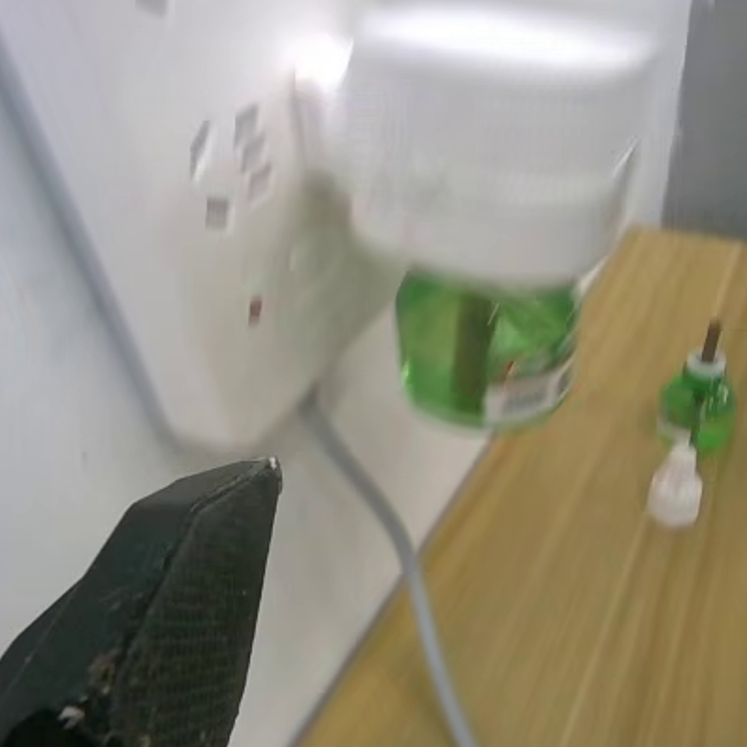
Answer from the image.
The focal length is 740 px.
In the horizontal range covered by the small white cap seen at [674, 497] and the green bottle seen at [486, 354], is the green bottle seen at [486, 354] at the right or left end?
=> left
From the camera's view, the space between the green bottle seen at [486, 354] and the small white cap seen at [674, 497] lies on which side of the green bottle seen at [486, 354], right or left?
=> right
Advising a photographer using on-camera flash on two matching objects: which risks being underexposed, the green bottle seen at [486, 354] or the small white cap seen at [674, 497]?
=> the small white cap
